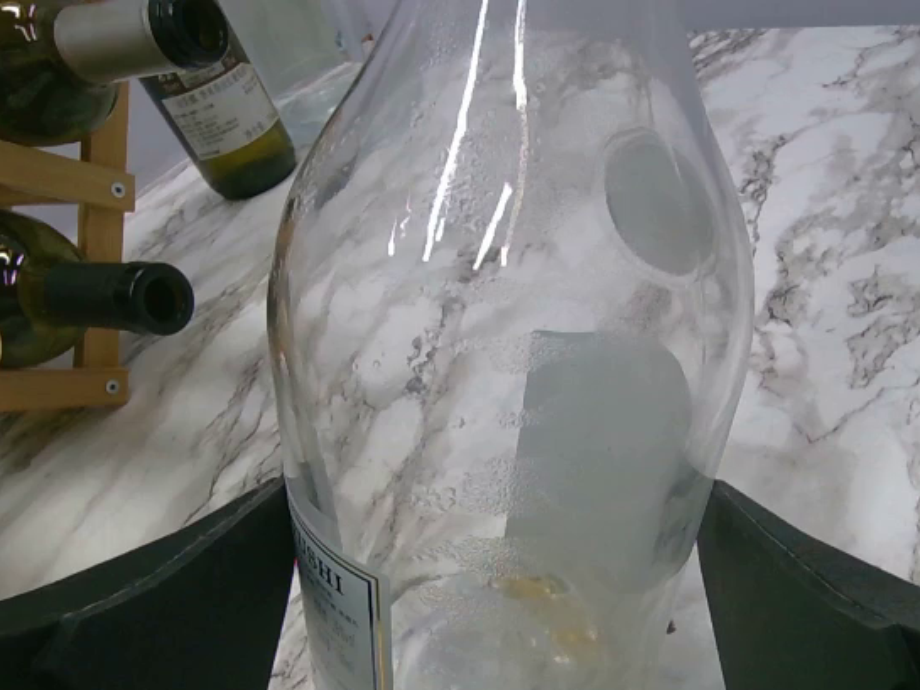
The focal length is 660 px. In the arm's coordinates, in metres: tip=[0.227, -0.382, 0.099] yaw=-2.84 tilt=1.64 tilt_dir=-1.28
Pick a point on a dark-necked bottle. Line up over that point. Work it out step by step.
Dark-necked bottle: pixel (44, 294)
Going straight down, the gripper lands at: (572, 659)
Offset right in the image ≈ -0.207 m
Offset up in the image ≈ 0.142 m
Image right, in the arm's axes = (cos(yaw), sin(yaw)) = (cos(-2.84), sin(-2.84)) = (-0.955, -0.297)
Image up, in the arm's axes = (-sin(yaw), cos(yaw)) = (0.297, -0.955)
Move = offset right · image right + offset up · image up = -0.207 · (-0.955, -0.297) + 0.142 · (0.297, -0.955) = (0.240, -0.074) m
Goal = tip + move = (0.227, -0.382) + (0.240, -0.074) = (0.467, -0.456) m
Length of the move = √(0.240² + (-0.074)²) = 0.251 m
Lined up to begin with (within 0.02 m)? 0.251 ≥ 0.02, so no
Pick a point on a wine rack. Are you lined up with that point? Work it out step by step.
Wine rack: pixel (22, 176)
Going straight down, the gripper lands at: (572, 659)
Offset right in the image ≈ -0.229 m
Offset up in the image ≈ 0.201 m
Image right, in the arm's axes = (cos(yaw), sin(yaw)) = (cos(-2.84), sin(-2.84)) = (-0.955, -0.297)
Image up, in the arm's axes = (-sin(yaw), cos(yaw)) = (0.297, -0.955)
Move = offset right · image right + offset up · image up = -0.229 · (-0.955, -0.297) + 0.201 · (0.297, -0.955) = (0.278, -0.124) m
Goal = tip + move = (0.227, -0.382) + (0.278, -0.124) = (0.505, -0.506) m
Length of the move = √(0.278² + (-0.124)²) = 0.304 m
Lined up (within 0.02 m)? 0.304 ≥ 0.02, so no
